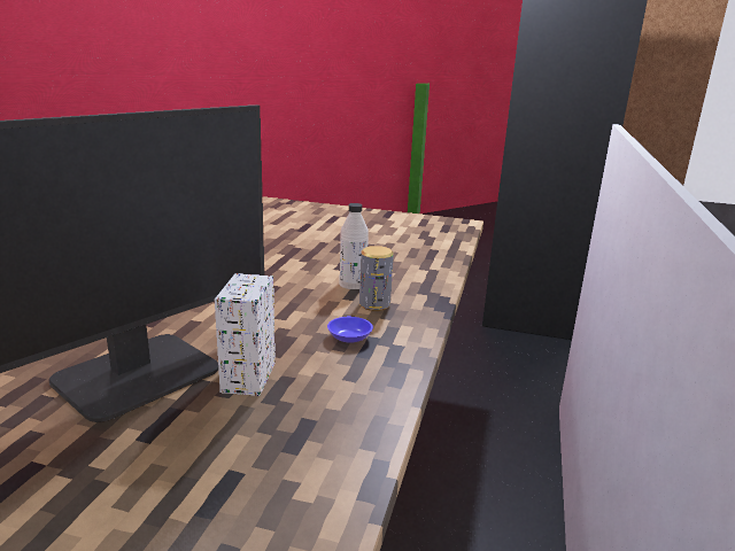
- Is the box @ (x=245, y=333) nearer the camera than the can @ (x=376, y=278), or is it the reverse? Answer in a sentence.
- It looks like the box is nearer.
- Tell me by how much the spot at (x=372, y=247) is farther from the camera than the monitor @ (x=123, y=242). Give it in cm. A rough figure will do. Tell me briefly.
- About 35 centimetres.
- From where this photo was taken, how far away is the spot at (x=78, y=354)? Give it in cm. A rough figure will do. Tell me briefly.
- Somewhere near 101 centimetres.
- Find the distance between the bottle @ (x=351, y=247) and the camera. Give it in cm. A rough figure will do. Tell me briefly.
- Close to 128 centimetres.
